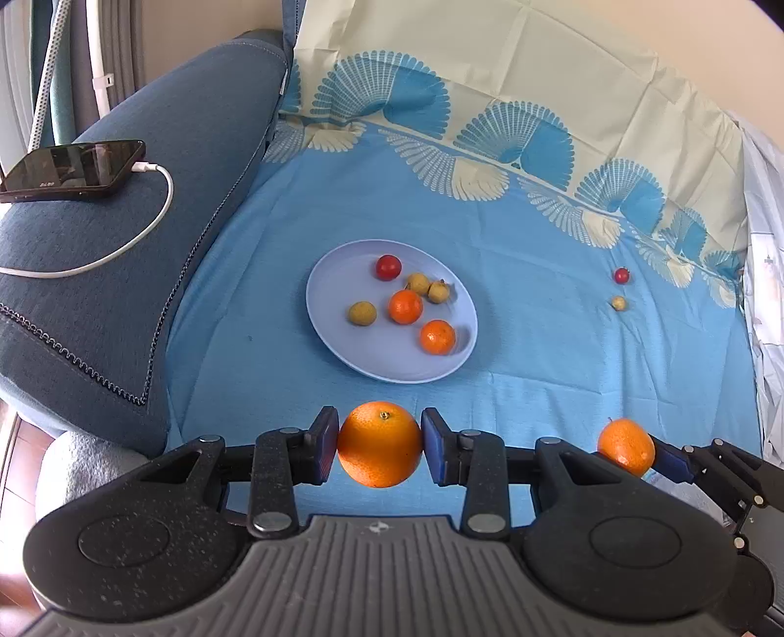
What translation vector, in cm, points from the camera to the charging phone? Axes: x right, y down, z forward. [-24.2, -13.2, 20.9]
